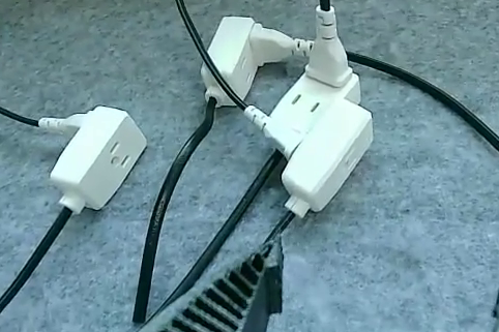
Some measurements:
how wide would u say the white plug at column 94, row 164 is
1) 6 centimetres
2) 2 centimetres
3) 1 centimetre
4) 3 centimetres
=> 4)
Looking at this picture, how long is the white plug at column 94, row 164?
1) 9 centimetres
2) 5 centimetres
=> 2)
Say the depth of the white plug at column 94, row 164.
1) 5 centimetres
2) 3 centimetres
3) 11 centimetres
4) 23 centimetres
=> 4)
